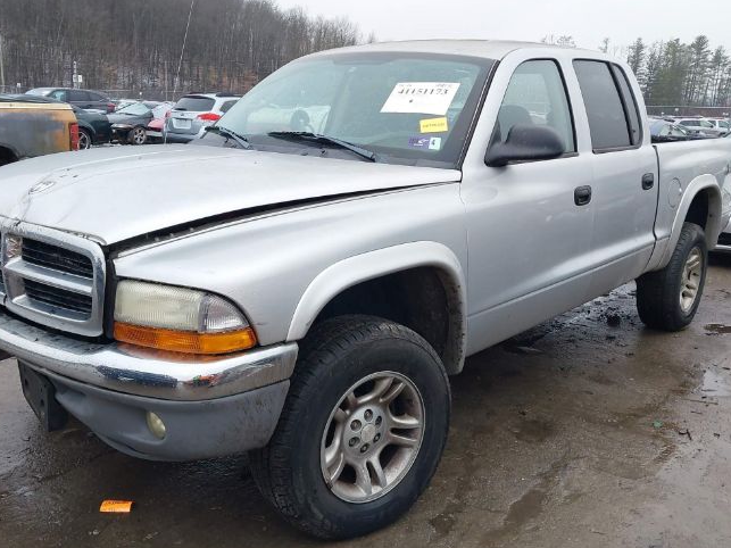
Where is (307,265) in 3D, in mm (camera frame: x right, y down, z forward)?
(-183, -27, 2205)

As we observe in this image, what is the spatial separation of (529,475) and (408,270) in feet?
3.70

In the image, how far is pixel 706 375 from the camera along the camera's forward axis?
4445 millimetres

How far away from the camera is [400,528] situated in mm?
2689

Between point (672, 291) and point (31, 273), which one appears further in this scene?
point (672, 291)

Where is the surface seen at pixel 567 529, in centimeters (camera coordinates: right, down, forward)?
(78, 99, 272)

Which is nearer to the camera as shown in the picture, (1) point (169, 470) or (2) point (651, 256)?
(1) point (169, 470)

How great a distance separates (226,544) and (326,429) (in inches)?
24.8

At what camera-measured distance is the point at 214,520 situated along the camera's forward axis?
2.70m

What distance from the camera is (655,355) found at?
475 centimetres

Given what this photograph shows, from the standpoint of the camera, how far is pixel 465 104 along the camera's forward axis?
310 cm

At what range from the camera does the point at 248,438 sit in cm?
214

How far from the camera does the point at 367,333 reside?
7.99ft

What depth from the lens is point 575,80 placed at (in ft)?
12.5

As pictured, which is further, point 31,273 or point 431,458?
point 431,458

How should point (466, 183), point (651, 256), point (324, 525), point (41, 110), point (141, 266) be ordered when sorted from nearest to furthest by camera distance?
1. point (141, 266)
2. point (324, 525)
3. point (466, 183)
4. point (651, 256)
5. point (41, 110)

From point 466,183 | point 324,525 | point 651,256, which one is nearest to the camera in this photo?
point 324,525

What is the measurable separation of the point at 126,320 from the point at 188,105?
54.6ft

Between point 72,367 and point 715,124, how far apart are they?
3667cm

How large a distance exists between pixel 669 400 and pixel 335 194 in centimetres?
257

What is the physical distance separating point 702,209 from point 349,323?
381cm

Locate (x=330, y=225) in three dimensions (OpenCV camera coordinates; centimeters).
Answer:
(-12, -16, 237)

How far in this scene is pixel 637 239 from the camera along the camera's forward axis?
13.7 feet
